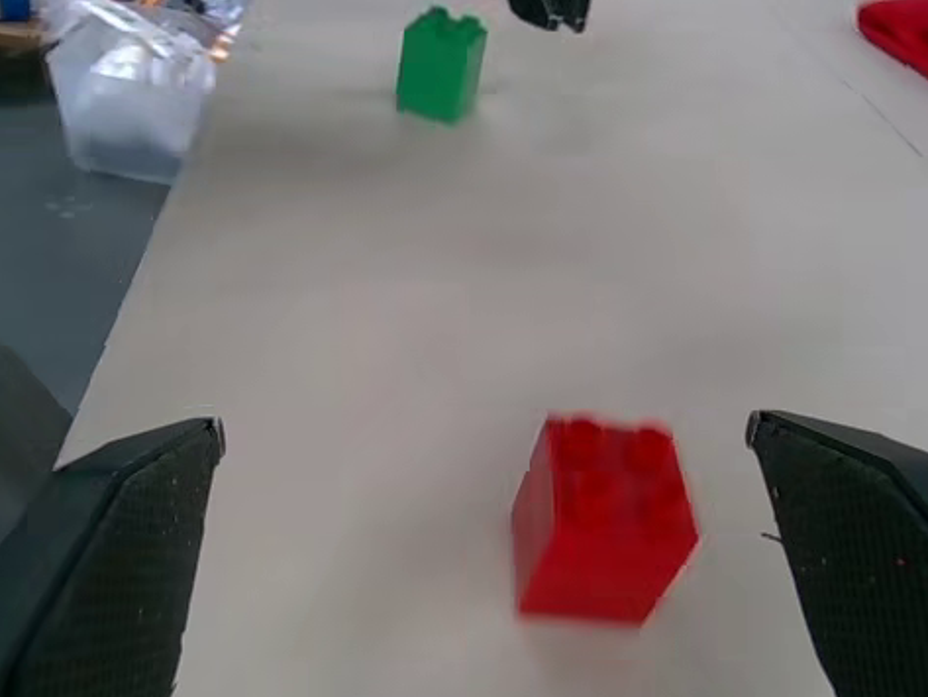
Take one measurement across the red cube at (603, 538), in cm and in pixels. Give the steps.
Actual span ≈ 4.9 cm
Opposite edges: (596, 623), (613, 424)
Apparent span = √((613 - 596)² + (623 - 424)²) = 200 px
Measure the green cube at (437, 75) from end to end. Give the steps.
Actual span ≈ 4.8 cm
Opposite edges: (430, 121), (449, 12)
Apparent span = √((449 - 430)² + (121 - 12)²) = 111 px
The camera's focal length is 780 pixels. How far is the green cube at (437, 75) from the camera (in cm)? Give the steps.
Depth = focal length × actual span / apparent span = 780 × 4.8 / 111 = 33.7 cm
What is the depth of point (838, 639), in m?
0.081
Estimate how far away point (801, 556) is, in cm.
9.1
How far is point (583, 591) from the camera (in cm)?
17.9
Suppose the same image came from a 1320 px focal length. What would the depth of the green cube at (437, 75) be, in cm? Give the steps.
Depth = focal length × actual span / apparent span = 1320 × 4.8 / 111 = 57.1 cm
